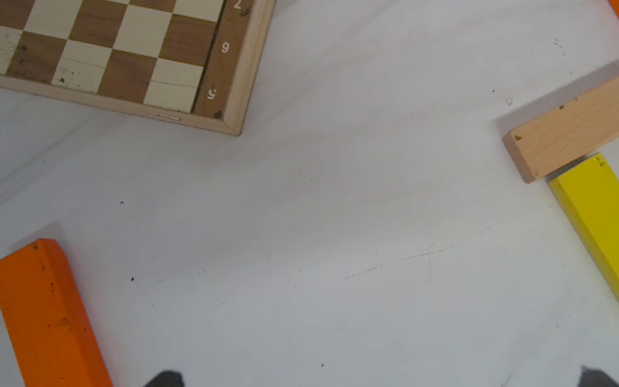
Looking through the camera, pixel x=399, y=20 is about 0.24 m away.
The camera's distance to pixel x=431, y=244 comes out to 0.22 m.
From the look of it, pixel x=256, y=59 is 0.25 m from the camera.
Seen from the camera, pixel x=459, y=70 lies further off than pixel x=577, y=343 by about 0.03 m.
Measured from the camera, pixel x=370, y=135 is 0.24 m away.
From the lens, pixel x=526, y=23 is about 0.23 m away.
Going straight from pixel x=431, y=244 to pixel x=526, y=23 covers 0.14 m.
